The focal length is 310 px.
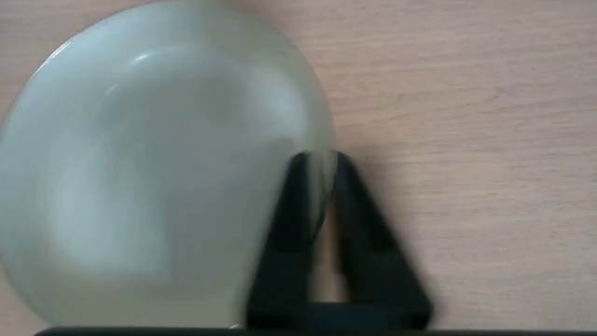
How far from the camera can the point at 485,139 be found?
0.146 m

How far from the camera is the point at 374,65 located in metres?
0.161

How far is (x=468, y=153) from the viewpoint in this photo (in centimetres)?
14.5

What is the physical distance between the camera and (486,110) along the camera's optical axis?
0.493ft

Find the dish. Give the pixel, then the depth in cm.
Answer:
[159, 158], 15.4 cm

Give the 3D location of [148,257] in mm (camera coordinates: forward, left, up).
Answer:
(150, 74, -44)

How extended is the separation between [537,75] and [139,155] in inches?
8.01

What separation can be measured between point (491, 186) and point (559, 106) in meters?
0.054

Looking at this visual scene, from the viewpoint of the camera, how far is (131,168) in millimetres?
154

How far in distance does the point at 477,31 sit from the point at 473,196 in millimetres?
87

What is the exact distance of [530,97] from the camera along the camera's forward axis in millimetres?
149

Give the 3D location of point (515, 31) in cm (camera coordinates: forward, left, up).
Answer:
(15.6, -11.1, 7.0)

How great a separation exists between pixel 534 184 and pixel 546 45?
0.074 m

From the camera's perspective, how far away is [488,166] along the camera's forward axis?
14.2 cm

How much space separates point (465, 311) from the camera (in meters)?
0.125
